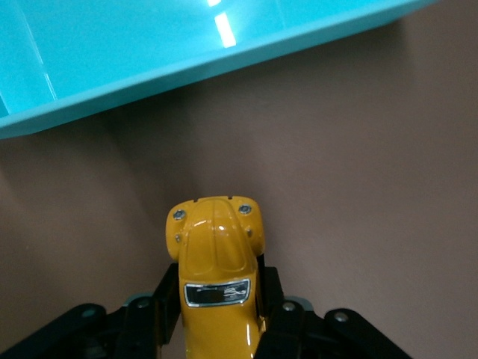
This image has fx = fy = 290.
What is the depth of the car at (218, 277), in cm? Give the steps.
Actual size: about 3.8 cm
Endpoints: (179, 277), (259, 277)
Apparent size = 259 - 179 = 80 px
Depth = focal length * actual size / apparent size = 290 * 3.8 / 80 = 13.8 cm
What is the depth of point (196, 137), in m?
0.233
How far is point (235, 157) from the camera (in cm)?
23.8
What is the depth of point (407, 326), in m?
0.284
